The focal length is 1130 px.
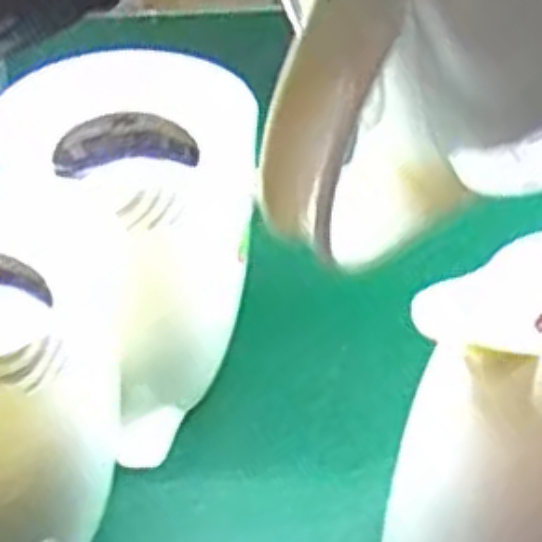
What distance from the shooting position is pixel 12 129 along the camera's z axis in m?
0.691

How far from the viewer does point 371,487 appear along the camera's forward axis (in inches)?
29.55

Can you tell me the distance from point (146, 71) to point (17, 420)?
0.276m

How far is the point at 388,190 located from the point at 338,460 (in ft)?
1.296

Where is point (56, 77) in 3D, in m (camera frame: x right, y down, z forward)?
(-0.138, -0.124, 0.736)

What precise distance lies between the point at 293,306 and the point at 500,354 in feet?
0.972

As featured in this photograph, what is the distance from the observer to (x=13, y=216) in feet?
2.299

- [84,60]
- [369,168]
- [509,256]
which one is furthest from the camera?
[84,60]

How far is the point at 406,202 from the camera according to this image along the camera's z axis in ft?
1.379

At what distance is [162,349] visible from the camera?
30.85 inches

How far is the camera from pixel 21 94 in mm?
716

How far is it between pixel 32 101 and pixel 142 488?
265mm

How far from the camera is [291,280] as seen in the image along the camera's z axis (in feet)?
2.648

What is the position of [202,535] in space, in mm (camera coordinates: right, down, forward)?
(-45, 172, 727)

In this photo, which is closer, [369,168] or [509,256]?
[369,168]

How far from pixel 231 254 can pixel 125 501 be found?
0.600 ft

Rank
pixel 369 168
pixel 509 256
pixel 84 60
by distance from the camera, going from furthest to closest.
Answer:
pixel 84 60
pixel 509 256
pixel 369 168

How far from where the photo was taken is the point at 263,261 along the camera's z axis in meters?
0.792

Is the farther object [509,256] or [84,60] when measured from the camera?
[84,60]

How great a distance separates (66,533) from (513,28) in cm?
47.1

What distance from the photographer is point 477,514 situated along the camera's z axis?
59.3 centimetres

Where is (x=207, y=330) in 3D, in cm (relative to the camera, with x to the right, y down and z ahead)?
(-4.5, 4.3, 80.4)
